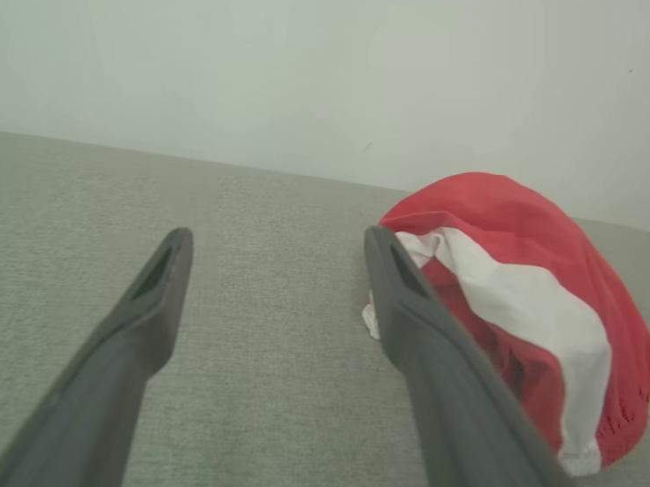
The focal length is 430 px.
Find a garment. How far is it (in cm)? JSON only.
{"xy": [531, 308], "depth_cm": 18.8}
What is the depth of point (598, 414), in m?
0.191
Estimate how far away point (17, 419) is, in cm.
18.3
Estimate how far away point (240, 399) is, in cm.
21.4
